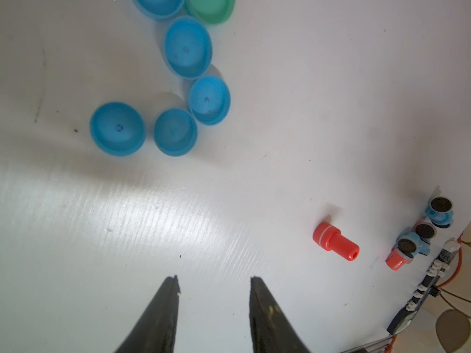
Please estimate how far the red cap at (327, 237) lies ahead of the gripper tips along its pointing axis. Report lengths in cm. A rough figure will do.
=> approx. 10 centimetres
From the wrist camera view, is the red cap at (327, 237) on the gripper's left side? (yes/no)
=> no
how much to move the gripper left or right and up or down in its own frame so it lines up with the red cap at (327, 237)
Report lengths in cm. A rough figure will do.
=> right: 12 centimetres, down: 6 centimetres
